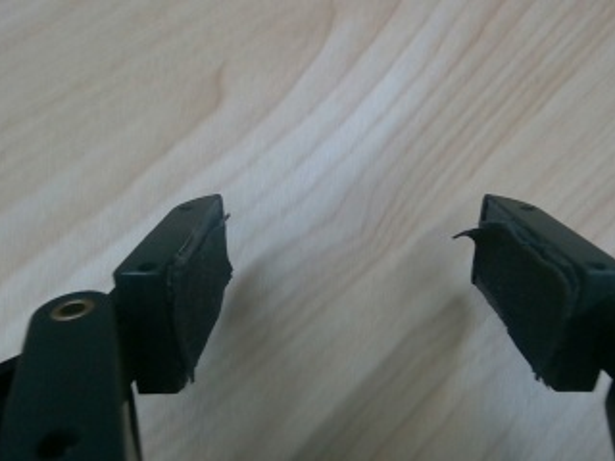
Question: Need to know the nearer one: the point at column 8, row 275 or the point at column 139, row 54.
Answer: point at column 8, row 275

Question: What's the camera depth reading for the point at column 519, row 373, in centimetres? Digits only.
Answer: 10.2

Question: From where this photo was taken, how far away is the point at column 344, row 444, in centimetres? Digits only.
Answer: 9.8

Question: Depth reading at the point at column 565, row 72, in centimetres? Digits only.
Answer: 14.0

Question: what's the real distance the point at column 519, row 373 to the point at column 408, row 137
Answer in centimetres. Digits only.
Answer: 7.5

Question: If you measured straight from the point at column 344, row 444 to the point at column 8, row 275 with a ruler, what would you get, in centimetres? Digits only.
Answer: 10.0

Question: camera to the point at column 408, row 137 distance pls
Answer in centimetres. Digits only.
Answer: 13.1

